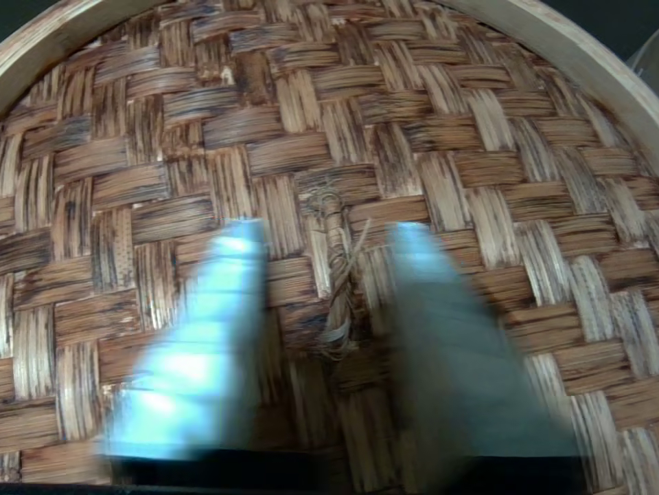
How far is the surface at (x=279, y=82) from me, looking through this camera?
Roughly 161 mm from the viewpoint.
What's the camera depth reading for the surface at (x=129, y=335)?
It's roughly 129 mm from the lens.
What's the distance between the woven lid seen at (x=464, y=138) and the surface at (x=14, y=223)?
About 154 mm, straight-line.
